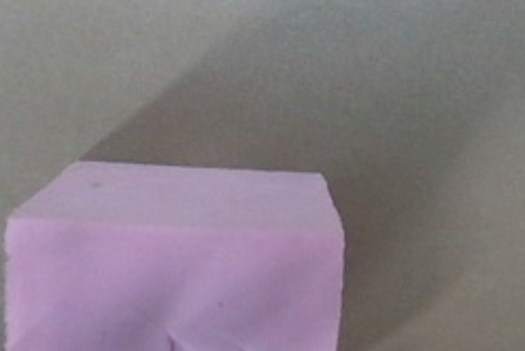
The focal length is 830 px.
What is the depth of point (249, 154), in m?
0.203
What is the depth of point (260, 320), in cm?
15.1
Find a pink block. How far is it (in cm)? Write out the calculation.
Location: (175, 294)
Edge pixels: (7, 344), (334, 350)
Size in the image = √((334 − 7)² + (350 − 344)²) = 327 px
True size ≈ 6.0 cm
Distance from the camera = focal length × true size ÷ size in the image = 830 × 6.0 ÷ 327 = 15.2 cm
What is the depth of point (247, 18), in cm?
19.9
